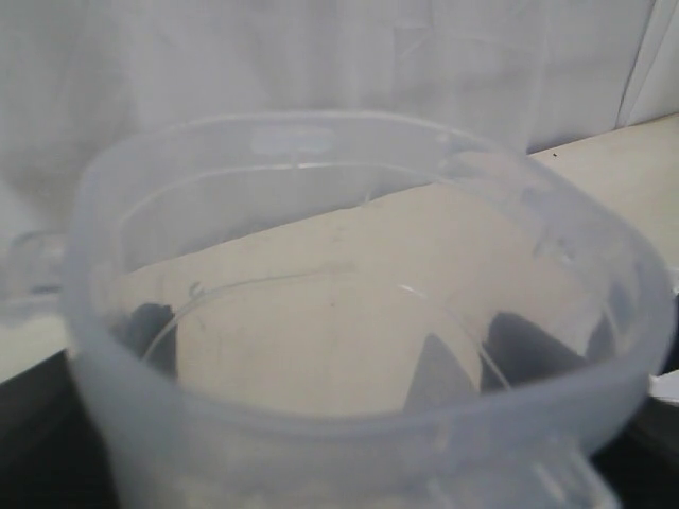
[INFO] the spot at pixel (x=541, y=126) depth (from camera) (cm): 73
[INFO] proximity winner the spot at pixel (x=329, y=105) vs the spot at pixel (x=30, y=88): spot at pixel (x=30, y=88)
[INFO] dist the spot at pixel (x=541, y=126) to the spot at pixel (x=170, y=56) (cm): 52
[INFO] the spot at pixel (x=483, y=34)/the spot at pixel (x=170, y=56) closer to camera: spot at pixel (x=170, y=56)
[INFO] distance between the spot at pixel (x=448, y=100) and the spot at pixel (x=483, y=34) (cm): 8
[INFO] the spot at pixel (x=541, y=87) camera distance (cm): 69
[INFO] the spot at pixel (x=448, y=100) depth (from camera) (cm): 60
